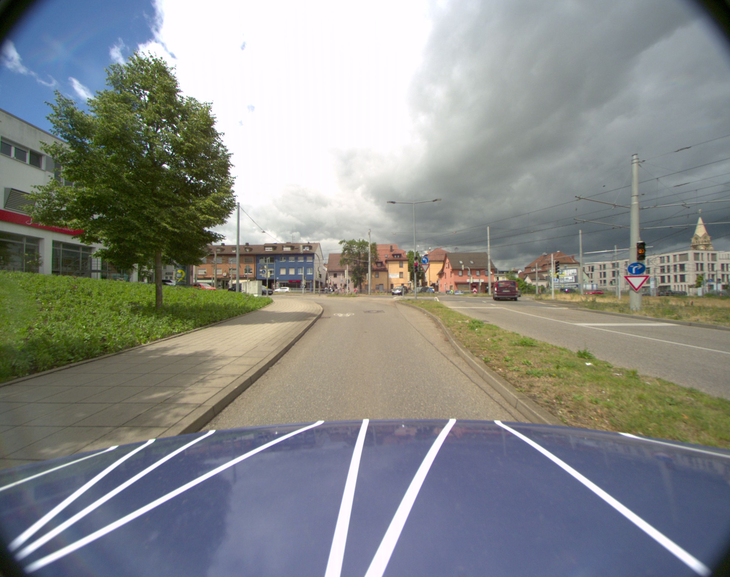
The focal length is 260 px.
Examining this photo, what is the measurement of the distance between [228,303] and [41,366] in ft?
35.0

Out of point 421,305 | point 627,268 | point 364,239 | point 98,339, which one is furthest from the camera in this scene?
point 364,239

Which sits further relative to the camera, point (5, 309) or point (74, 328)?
point (5, 309)

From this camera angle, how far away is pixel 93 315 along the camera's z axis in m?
8.27

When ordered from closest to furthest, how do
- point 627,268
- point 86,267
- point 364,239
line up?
point 627,268, point 86,267, point 364,239

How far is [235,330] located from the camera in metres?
8.98

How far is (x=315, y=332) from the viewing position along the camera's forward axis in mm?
9149

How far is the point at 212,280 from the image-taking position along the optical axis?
196 ft

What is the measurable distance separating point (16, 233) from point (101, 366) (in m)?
25.7

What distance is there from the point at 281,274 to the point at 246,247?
37.0 feet

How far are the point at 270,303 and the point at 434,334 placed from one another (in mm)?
12851

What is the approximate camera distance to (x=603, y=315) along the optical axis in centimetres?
1199

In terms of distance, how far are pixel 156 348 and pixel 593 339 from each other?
11.6m

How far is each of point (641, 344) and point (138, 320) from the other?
46.4ft

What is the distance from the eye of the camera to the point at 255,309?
13.9 metres

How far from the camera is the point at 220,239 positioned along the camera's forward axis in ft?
36.6

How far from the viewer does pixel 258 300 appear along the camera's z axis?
18003 millimetres

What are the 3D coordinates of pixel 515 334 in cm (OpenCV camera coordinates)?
(475, 136, 819)

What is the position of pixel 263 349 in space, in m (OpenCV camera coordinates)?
(-2.55, 1.43, 6.36)

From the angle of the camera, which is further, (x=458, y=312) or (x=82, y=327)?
(x=458, y=312)

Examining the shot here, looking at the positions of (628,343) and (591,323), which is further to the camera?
(591,323)

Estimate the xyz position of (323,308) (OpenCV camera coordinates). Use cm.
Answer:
(-289, 118, 1725)

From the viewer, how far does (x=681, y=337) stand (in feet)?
24.1
